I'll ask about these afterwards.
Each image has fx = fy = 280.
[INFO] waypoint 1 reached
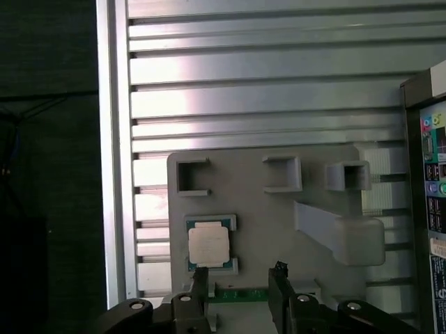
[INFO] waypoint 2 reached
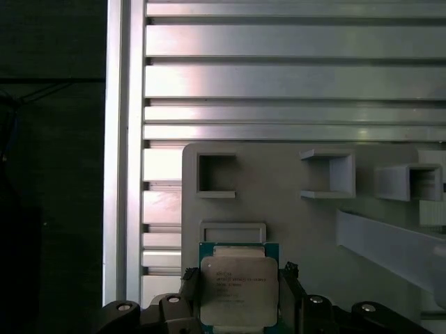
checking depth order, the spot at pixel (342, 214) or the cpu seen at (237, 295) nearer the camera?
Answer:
The cpu seen at (237, 295) is closer to the camera.
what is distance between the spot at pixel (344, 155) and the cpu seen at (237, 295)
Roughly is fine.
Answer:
~0.14 m
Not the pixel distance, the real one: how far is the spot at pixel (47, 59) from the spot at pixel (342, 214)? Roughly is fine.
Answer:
Approximately 1.30 m.
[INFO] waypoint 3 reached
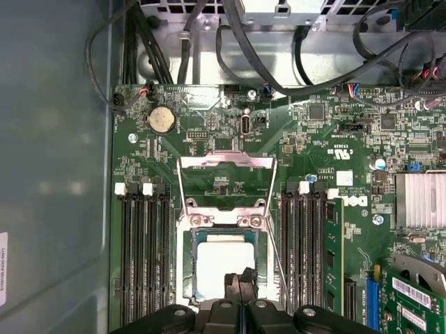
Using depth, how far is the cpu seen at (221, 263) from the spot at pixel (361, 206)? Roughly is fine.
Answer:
~0.12 m
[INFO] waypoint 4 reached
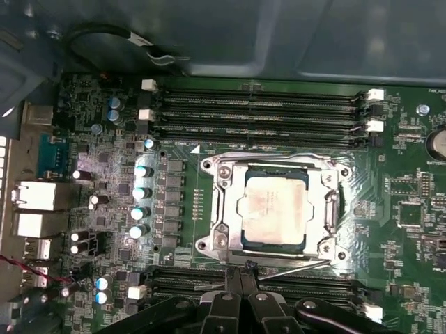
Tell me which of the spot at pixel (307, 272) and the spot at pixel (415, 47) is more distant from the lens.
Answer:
It would be the spot at pixel (307, 272).
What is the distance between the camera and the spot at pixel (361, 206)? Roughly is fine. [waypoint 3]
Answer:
It's roughly 0.22 m from the lens.
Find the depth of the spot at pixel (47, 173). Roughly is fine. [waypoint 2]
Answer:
Its depth is about 1.10 m.
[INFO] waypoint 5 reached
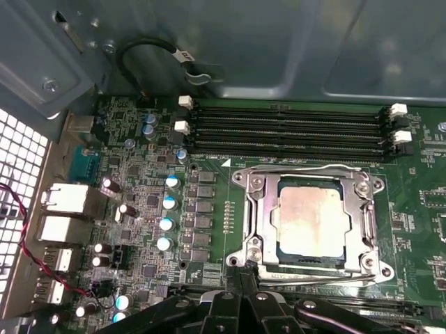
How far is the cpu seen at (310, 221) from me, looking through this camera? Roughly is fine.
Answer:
I'd estimate 0.18 m.
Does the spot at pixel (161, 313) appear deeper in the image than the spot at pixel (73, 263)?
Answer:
No.
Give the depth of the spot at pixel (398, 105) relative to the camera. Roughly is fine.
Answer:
It's about 0.19 m away.
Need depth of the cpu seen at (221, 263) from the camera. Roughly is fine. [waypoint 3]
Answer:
Maybe 0.21 m.
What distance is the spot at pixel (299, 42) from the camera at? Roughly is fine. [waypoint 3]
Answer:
0.23 m.
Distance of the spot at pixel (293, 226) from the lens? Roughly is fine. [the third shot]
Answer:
I'd estimate 0.22 m.
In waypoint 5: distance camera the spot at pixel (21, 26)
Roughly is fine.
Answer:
0.12 m, roughly.
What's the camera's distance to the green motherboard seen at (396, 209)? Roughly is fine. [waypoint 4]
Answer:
About 0.19 m from the camera.
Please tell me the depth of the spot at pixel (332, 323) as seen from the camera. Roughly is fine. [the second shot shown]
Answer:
It's roughly 0.10 m from the lens.
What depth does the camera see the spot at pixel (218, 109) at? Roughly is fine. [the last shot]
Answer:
About 0.21 m from the camera.
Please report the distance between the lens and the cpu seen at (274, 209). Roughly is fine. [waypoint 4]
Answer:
0.18 m or so.
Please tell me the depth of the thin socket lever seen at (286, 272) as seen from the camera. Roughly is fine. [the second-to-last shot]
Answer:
Roughly 0.19 m.
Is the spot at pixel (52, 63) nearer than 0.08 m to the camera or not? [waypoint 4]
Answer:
No.
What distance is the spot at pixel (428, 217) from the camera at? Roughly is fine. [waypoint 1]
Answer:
About 0.30 m from the camera.
